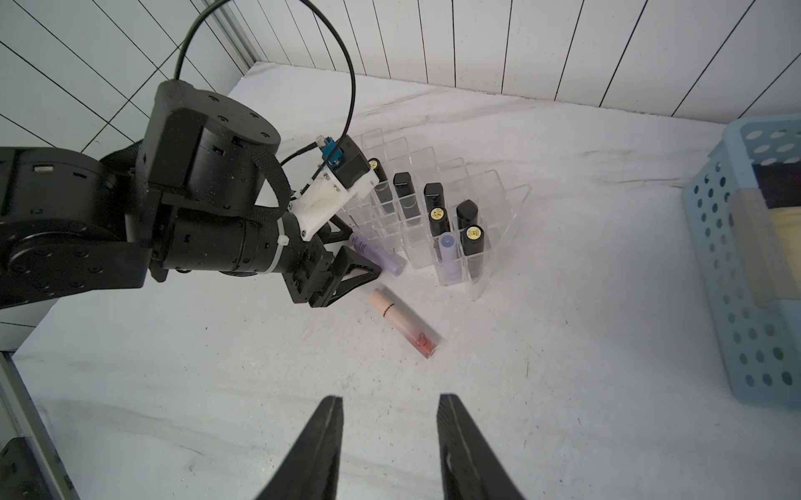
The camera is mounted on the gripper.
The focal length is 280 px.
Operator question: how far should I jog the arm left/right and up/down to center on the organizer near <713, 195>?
28.8 cm right and 1.7 cm up in the gripper frame.
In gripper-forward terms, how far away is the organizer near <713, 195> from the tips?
Close to 18.4 cm.
